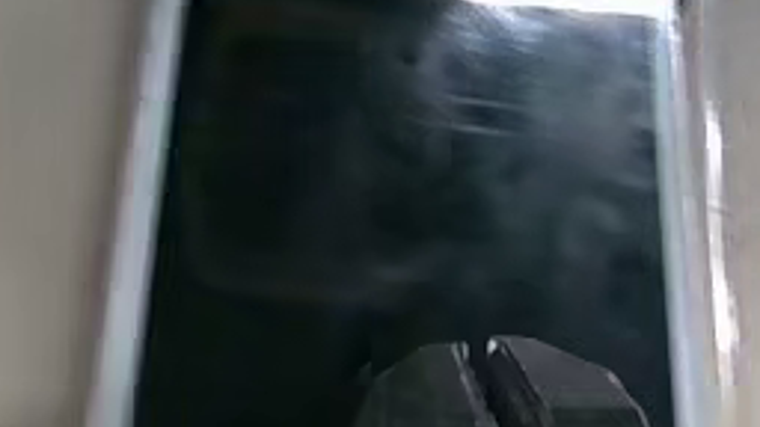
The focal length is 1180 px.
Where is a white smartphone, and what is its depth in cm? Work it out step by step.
Position in the image: (414, 131)
Endpoints: (125, 160), (702, 236)
Apparent span = sqrt((702 - 125)**2 + (236 - 160)**2) = 582 px
Real span ~ 5.7 cm
Depth = focal length * real span / apparent span = 1180 * 5.7 / 582 = 11.6 cm
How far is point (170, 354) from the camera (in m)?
0.106
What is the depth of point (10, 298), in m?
0.121
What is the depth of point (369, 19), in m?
0.121
